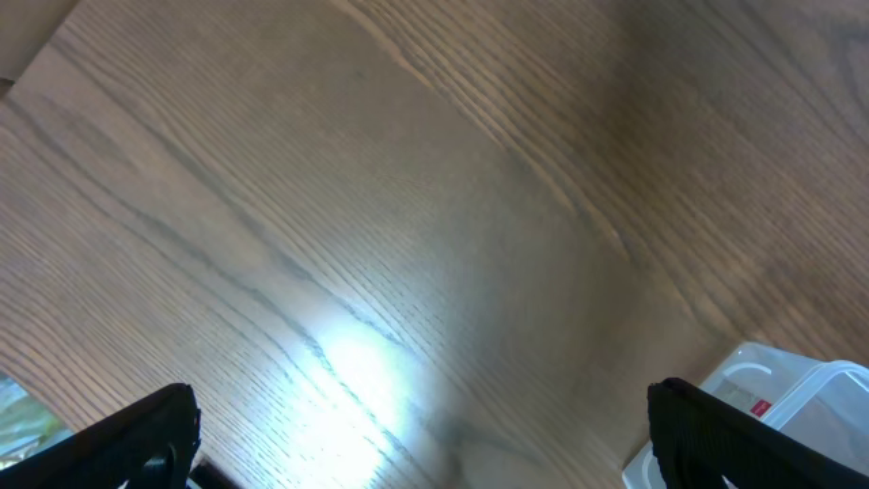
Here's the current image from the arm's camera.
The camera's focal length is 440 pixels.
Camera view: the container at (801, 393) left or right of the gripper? Right, I think.
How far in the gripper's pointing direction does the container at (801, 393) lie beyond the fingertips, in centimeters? That'd be 13.7 cm.
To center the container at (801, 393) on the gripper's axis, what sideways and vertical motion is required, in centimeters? It's 23.2 cm to the right and 13.4 cm down.
